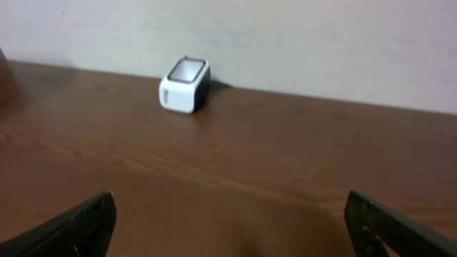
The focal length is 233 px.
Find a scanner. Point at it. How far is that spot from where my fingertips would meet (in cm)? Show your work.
Where the fingertips would meet: pixel (225, 212), depth ≈ 9.5 cm
Scanner: pixel (184, 85), depth ≈ 50.5 cm
Ahead = object depth - fingertip depth = 50.5 - 9.5 = 41.0 cm
Right of the fingertips ≈ -9.1 cm
Down from the fingertips ≈ -12.7 cm
Distance = sqrt(ahead^2 + right^2 + down^2) = sqrt(41.0^2 + (-9.1)^2 + (-12.7)^2) = 43.9 cm
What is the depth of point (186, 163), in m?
0.390
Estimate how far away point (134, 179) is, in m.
0.361
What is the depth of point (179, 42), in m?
0.637
